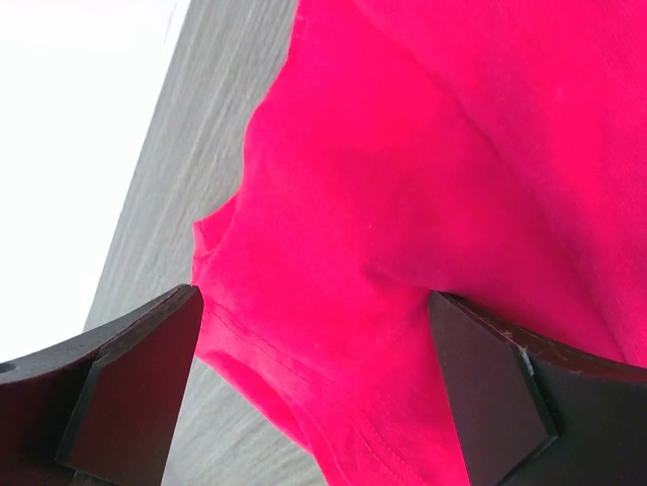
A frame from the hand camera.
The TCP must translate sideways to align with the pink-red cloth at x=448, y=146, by 4.4 cm to the right.
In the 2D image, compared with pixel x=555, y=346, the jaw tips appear higher.
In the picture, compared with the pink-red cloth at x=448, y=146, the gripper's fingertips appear lower.
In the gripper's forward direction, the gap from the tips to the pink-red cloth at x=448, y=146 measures 2.5 cm.
